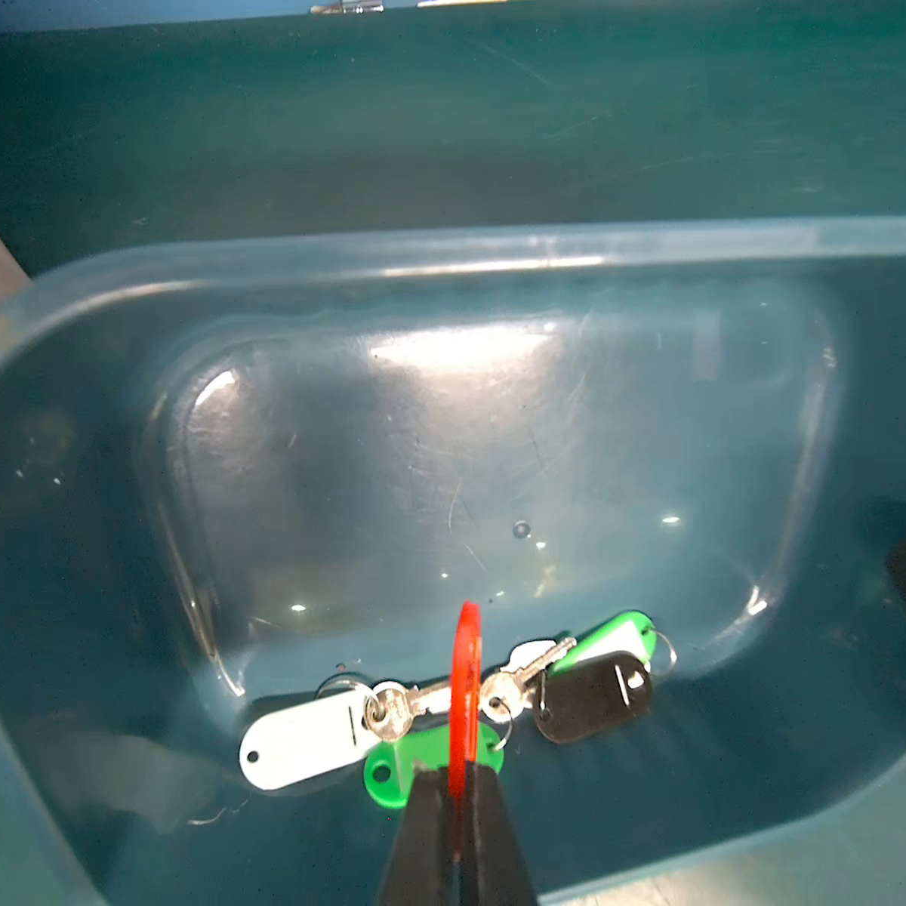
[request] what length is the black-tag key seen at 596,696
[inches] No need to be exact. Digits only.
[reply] 2
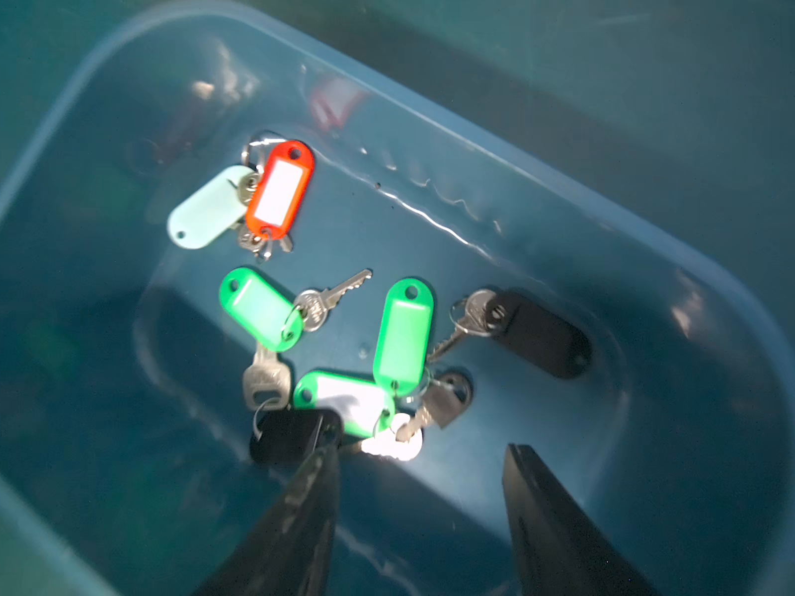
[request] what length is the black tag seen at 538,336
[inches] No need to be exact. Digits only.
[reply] 2
